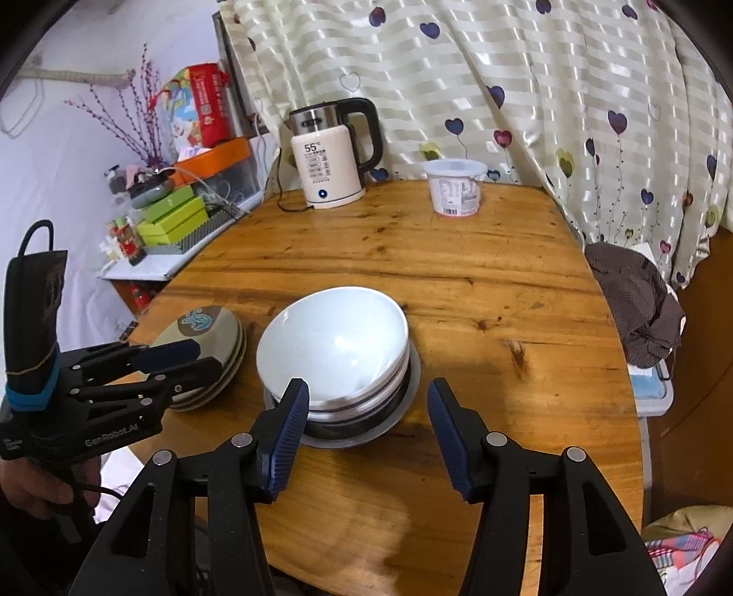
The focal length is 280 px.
At what distance from the camera does the spot at (228,213) appear? Answer in meters. -> 0.712 metres.
If I'm looking through this camera, how far away is the spot at (591,204)? Answer in meters. -> 0.503 metres.
Depth check: is the spot at (375,147) in front of the spot at (422,304) from the camera's point of view? Yes or no? -> No.
